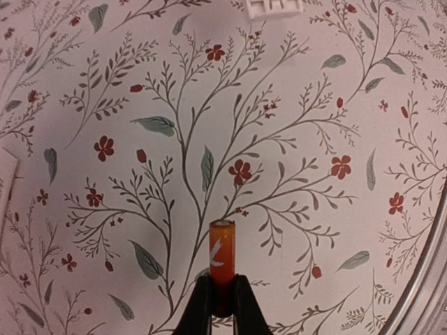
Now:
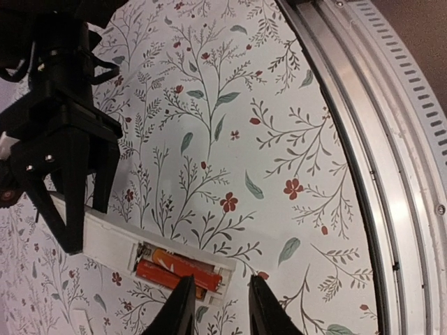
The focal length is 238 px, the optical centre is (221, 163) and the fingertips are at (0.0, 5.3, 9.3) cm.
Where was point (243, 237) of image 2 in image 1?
[329, 216]
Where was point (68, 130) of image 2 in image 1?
out of view
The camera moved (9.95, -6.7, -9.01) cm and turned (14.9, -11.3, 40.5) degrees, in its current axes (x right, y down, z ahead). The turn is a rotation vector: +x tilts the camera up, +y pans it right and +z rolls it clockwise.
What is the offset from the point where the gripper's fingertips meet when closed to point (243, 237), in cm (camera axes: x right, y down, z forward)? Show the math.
In image 1: (329, 216)
Lens distortion: large, but it mostly cancels out here
With the camera's turn undone = (329, 216) rotated by (-14.9, 11.3, -40.5) degrees = (430, 172)
Disparity in x = 430 - 243 = 187 px
Pixels from centre = 430 - 221 = 209 px
Depth = (focal length * move right - pixels from centre * move ahead) / disparity = (238 * 9.95 - 209 * (-9.01)) / 187 = (2368.1 - (-1883.09)) / 187 = 4251.19 / 187 = 22.7 cm
Right of the camera: about 2.2 cm
Down from the camera: about 7.3 cm
From the fingertips = (right, down, depth) - fingertips = (2.2, 7.3, 22.7) - (0.0, 5.3, 9.3) = (2.2, 2.0, 13.4) cm
Would the fingertips close on that exact spot? no
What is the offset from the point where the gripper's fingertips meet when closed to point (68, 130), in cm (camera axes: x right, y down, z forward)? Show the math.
In image 1: out of view, so can't triangulate
Estimated depth: about 12.5 cm
Right of the camera: about -9.4 cm
Down from the camera: about -2.1 cm
From the fingertips = (right, down, depth) - fingertips = (-9.4, -2.1, 12.5) - (0.0, 5.3, 9.3) = (-9.4, -7.4, 3.2) cm
Would the fingertips close on that exact spot? no
